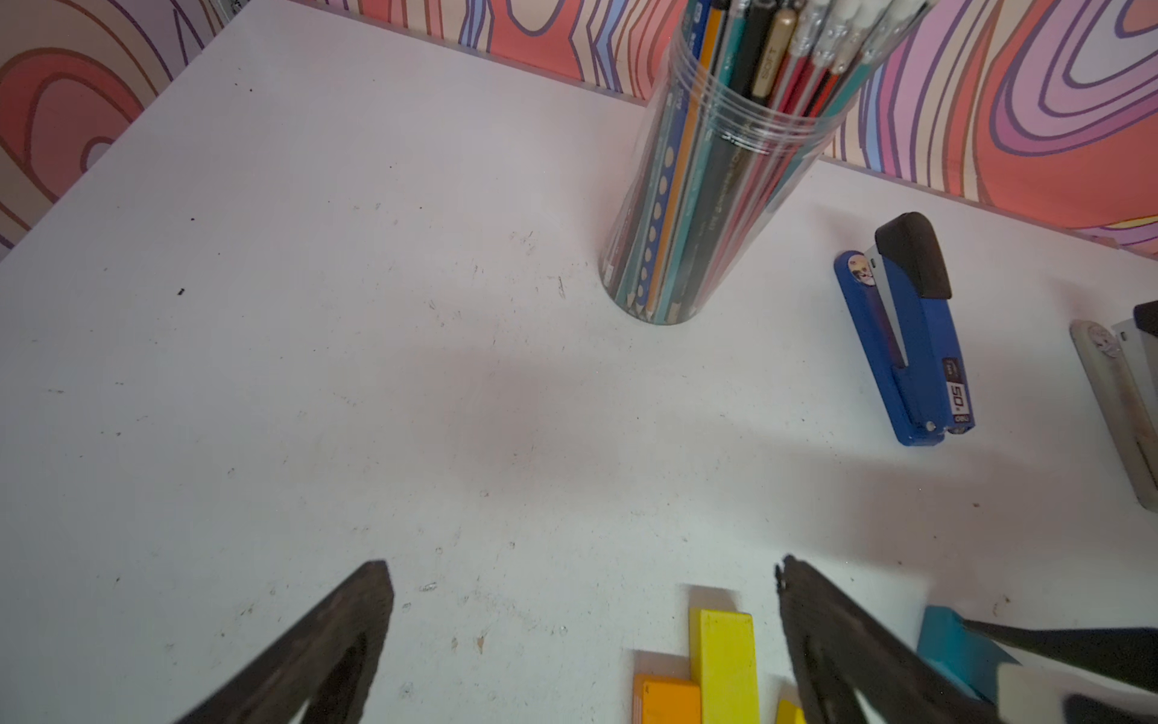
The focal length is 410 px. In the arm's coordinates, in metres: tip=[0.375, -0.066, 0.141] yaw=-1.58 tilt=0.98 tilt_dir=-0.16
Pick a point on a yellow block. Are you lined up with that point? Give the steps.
Yellow block: at (721, 637)
Where the gripper would land if lowered vertically: (529, 587)
Error right in the image: about 0.094 m
Error up in the image: about -0.020 m
Image right, in the arm's axes = (cos(yaw), sin(yaw)) = (cos(-1.58), sin(-1.58)) = (-0.009, -1.000)
Image up, in the arm's axes = (-sin(yaw), cos(yaw)) = (1.000, -0.009)
Move = error right * image right + error up * image up = 0.094 * (-0.009, -1.000) + (-0.020) * (1.000, -0.009) = (-0.021, -0.094) m
New position = tip + move = (0.375, -0.066) + (-0.021, -0.094) = (0.354, -0.160) m
Distance to move = sqrt((-0.021)^2 + (-0.094)^2) = 0.096 m
Lined up (within 0.02 m)? 0.096 >= 0.02, so no
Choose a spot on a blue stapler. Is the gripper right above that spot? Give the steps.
Blue stapler: at (894, 280)
Where the gripper would land if lowered vertically: (529, 587)
Error right in the image: about 0.245 m
Error up in the image: about 0.179 m
Image right, in the arm's axes = (cos(yaw), sin(yaw)) = (cos(-1.58), sin(-1.58)) = (-0.009, -1.000)
Image up, in the arm's axes = (-sin(yaw), cos(yaw)) = (1.000, -0.009)
Move = error right * image right + error up * image up = 0.245 * (-0.009, -1.000) + 0.179 * (1.000, -0.009) = (0.177, -0.247) m
New position = tip + move = (0.375, -0.066) + (0.177, -0.247) = (0.552, -0.313) m
Distance to move = sqrt(0.177^2 + (-0.247)^2) = 0.304 m
Lined up (within 0.02 m)? 0.304 >= 0.02, so no
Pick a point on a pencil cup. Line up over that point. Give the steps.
Pencil cup: at (730, 154)
Where the gripper would land if lowered vertically: (529, 587)
Error right in the image: about 0.063 m
Error up in the image: about 0.150 m
Image right, in the arm's axes = (cos(yaw), sin(yaw)) = (cos(-1.58), sin(-1.58)) = (-0.009, -1.000)
Image up, in the arm's axes = (-sin(yaw), cos(yaw)) = (1.000, -0.009)
Move = error right * image right + error up * image up = 0.063 * (-0.009, -1.000) + 0.150 * (1.000, -0.009) = (0.149, -0.064) m
New position = tip + move = (0.375, -0.066) + (0.149, -0.064) = (0.524, -0.130) m
Distance to move = sqrt(0.149^2 + (-0.064)^2) = 0.162 m
Already lined up (within 0.02 m)? 0.162 >= 0.02, so no
